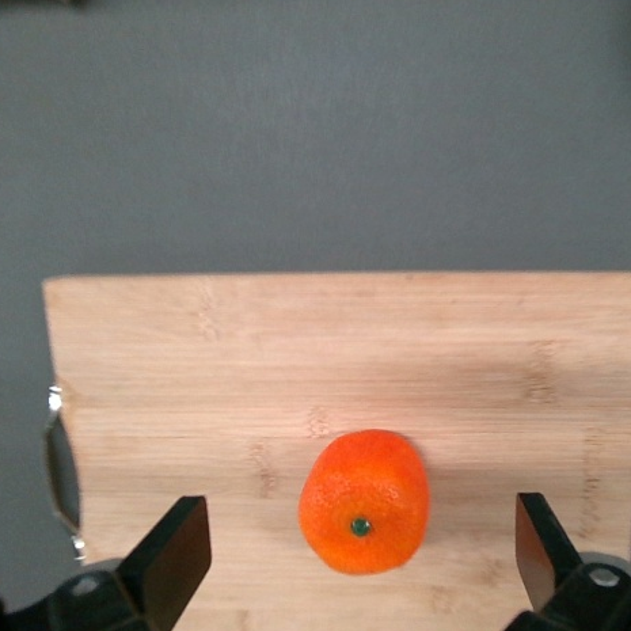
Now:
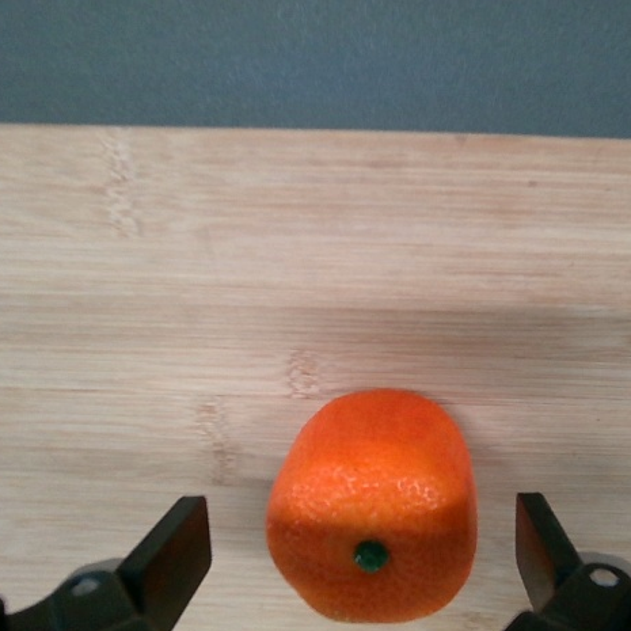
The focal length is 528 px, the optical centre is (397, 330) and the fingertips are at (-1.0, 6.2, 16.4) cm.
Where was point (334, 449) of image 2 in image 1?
[337, 464]
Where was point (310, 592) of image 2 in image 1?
[325, 553]
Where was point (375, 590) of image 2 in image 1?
[363, 548]
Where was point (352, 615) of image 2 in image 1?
[350, 567]
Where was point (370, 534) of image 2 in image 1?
[359, 513]
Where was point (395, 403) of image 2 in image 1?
[375, 437]
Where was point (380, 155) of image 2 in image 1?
[362, 288]
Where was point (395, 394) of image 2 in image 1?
[376, 432]
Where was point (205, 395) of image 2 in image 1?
[256, 438]
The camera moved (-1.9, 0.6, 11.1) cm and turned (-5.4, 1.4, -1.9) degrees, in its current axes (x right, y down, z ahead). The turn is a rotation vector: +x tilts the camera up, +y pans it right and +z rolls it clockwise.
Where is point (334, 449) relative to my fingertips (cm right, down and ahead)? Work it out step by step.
Match in image 1: (337, 464)
Lens distortion: small
Corrected for the turn = (337, 464) rotated by (5.4, -1.4, 1.9) degrees = (322, 410)
Disparity in y = 410 - 449 = -39 px
Pixels from centre = 410 - 330 = 80 px
Depth = (focal length · move down - pixels from centre · move ahead) / disparity = (528 · 0.6 - 80 · 11.1) / (-39) = (316.8 - 888) / (-39) = -571.2 / (-39) = 14.6 cm
Right of the camera = (x - centre x) · depth / focal length = (334 - 397) · 14.6 / 528 = -1.7 cm
Down from the camera = (y - centre y) · depth / focal length = (449 - 330) · 14.6 / 528 = 3.3 cm
Offset = (right, down, depth) - fingertips = (-1.7, 3.3, 14.6) - (-1.0, 6.2, 16.4) = (-0.7, -2.9, -1.8) cm
Is that point where the fingertips would close? no
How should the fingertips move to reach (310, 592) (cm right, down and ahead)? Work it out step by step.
Match in image 1: (325, 553)
Lens distortion: small
Corrected for the turn = (325, 553) rotated by (5.4, -1.4, 1.9) degrees = (308, 495)
Disparity in y = 495 - 592 = -97 px
Pixels from centre = 495 - 330 = 165 px
Depth = (focal length · move down - pixels from centre · move ahead) / disparity = (528 · 0.6 - 165 · 11.1) / (-97) = (316.8 - 1831.5) / (-97) = -1514.7 / (-97) = 15.6 cm
Right of the camera = (x - centre x) · depth / focal length = (310 - 397) · 15.6 / 528 = -2.6 cm
Down from the camera = (y - centre y) · depth / focal length = (592 - 330) · 15.6 / 528 = 7.7 cm
Offset = (right, down, depth) - fingertips = (-2.6, 7.7, 15.6) - (-1.0, 6.2, 16.4) = (-1.6, 1.5, -0.8) cm
Is that point where the fingertips would close? maybe
